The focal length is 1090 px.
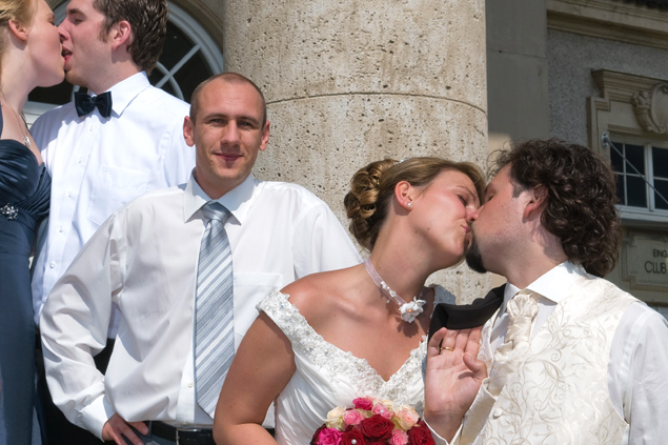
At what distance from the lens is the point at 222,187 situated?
2.99 metres

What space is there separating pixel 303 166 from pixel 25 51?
0.99m

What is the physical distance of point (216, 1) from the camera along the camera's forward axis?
28.1 ft

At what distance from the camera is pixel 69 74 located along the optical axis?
3.61 meters

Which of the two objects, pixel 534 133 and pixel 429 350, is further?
pixel 534 133

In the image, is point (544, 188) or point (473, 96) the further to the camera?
point (473, 96)

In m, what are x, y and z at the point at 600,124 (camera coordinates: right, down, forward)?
(3.00, -1.10, 12.42)

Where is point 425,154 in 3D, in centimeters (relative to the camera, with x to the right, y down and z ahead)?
(31, -23, 369)

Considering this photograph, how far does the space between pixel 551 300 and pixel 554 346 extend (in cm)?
13

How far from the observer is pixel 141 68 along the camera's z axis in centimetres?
363

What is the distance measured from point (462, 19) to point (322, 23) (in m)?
0.51

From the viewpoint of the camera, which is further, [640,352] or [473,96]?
[473,96]

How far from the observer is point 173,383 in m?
2.83

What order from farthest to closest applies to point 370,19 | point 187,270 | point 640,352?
point 370,19 → point 187,270 → point 640,352

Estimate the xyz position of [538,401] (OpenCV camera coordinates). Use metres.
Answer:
(0.42, 0.37, 2.27)

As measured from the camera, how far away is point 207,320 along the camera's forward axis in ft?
9.44

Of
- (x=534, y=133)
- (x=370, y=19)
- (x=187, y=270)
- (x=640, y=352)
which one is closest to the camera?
(x=640, y=352)

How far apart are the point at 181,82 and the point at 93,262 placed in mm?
5707

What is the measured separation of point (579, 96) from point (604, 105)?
0.34 m

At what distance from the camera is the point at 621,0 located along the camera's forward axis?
490 inches

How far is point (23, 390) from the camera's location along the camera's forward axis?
3012 mm

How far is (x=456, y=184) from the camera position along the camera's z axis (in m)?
2.71

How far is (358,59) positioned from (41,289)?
1.30 m
